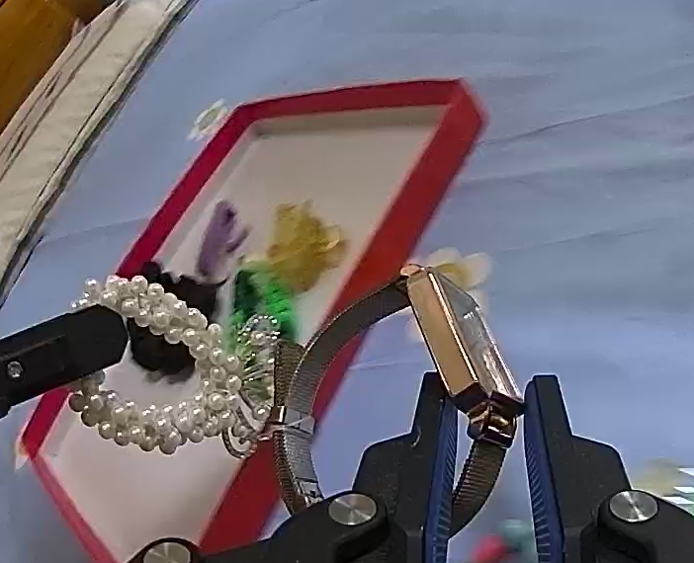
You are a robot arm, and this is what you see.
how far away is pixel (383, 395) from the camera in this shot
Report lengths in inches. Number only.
9.5
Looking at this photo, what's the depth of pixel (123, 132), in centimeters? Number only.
65.8
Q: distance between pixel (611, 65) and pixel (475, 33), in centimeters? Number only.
10.9
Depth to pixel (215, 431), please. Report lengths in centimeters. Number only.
18.0
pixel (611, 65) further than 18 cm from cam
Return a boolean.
true
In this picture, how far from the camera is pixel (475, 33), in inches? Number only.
13.6
